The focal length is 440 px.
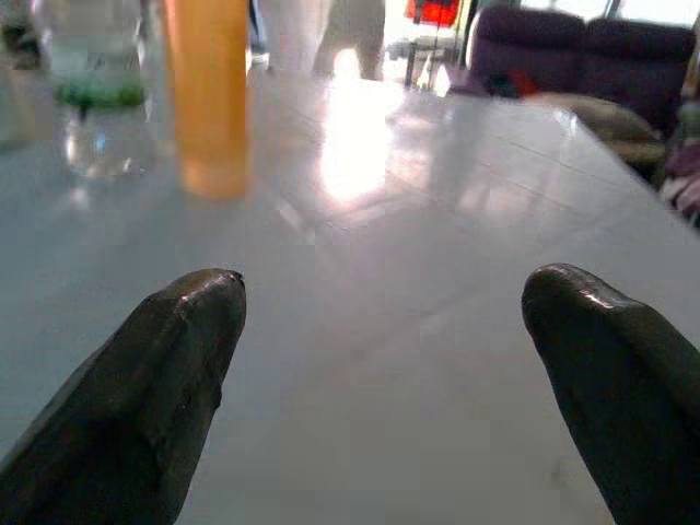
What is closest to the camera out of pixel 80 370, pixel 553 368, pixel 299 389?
pixel 80 370

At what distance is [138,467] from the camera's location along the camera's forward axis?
6.0 cm

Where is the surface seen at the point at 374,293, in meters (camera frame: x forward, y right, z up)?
(0.245, 0.014, -0.019)

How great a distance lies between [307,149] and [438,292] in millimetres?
255

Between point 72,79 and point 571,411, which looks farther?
point 72,79

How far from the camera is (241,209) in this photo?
32.1 centimetres

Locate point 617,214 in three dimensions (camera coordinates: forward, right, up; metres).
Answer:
(0.389, 0.234, 0.038)

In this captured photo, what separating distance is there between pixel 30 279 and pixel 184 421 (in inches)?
8.31

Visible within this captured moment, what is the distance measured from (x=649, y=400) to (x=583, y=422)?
17 millimetres

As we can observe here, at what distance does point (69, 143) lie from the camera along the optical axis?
0.319 metres

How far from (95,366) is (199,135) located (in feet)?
0.906

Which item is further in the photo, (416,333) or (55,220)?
(55,220)

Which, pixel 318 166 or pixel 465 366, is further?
pixel 318 166

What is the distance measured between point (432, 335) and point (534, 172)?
32.0cm

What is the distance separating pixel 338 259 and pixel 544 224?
0.598ft

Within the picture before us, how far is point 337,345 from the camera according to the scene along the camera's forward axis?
206 millimetres

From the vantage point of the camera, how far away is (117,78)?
11.87 inches

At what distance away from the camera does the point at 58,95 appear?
0.306 m

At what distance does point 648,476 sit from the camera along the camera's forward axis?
64 millimetres

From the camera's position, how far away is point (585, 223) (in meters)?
0.366

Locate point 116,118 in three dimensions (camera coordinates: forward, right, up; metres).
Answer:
(0.315, -0.165, 0.099)

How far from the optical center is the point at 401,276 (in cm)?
26.5

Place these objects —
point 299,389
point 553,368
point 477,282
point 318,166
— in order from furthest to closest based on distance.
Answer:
point 318,166 → point 477,282 → point 299,389 → point 553,368
